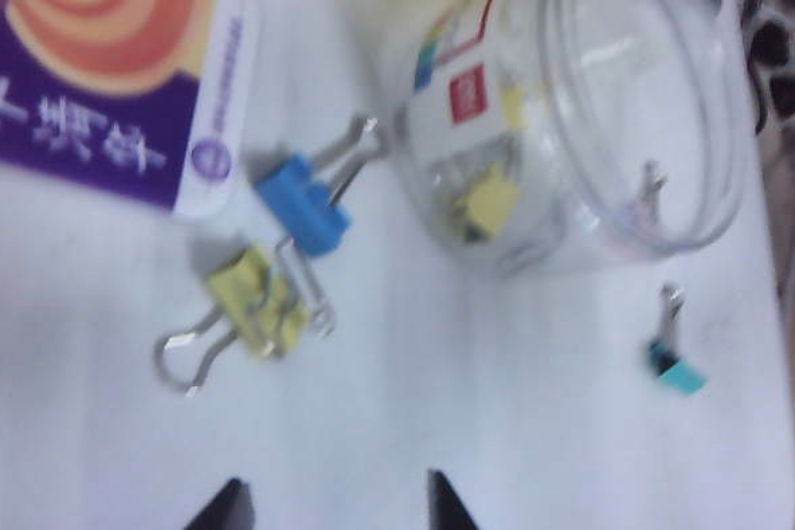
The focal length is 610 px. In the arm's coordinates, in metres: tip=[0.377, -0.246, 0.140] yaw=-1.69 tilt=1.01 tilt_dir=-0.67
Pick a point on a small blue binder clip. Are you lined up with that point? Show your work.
Small blue binder clip: at (302, 200)
Where the gripper would land if lowered vertically: (184, 472)
Error right in the picture ≈ 0.017 m
Error up in the picture ≈ 0.068 m
Picture right, in the arm's axes = (cos(yaw), sin(yaw)) = (cos(-1.69), sin(-1.69)) = (-0.119, -0.993)
Picture up, in the arm's axes = (-sin(yaw), cos(yaw)) = (0.993, -0.119)
Move = error right × picture right + error up × picture up = 0.017 × (-0.119, -0.993) + 0.068 × (0.993, -0.119) = (0.066, -0.025) m
New position = tip + move = (0.377, -0.246) + (0.066, -0.025) = (0.443, -0.271) m
Length of the move = √(0.066² + (-0.025)²) = 0.071 m
Lined up (within 0.02 m)? 0.071 ≥ 0.02, so no
